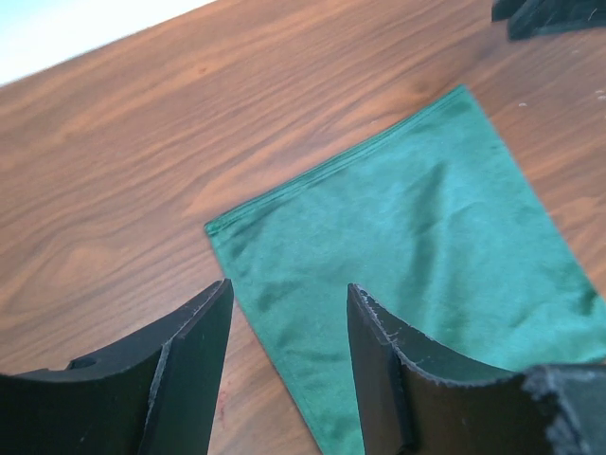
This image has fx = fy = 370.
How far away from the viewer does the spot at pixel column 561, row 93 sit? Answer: About 34.1 cm
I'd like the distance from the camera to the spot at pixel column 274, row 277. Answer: About 27.5 cm
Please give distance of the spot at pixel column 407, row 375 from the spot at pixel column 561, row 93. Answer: About 38.4 cm
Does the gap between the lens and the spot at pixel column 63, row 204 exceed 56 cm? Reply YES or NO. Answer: NO
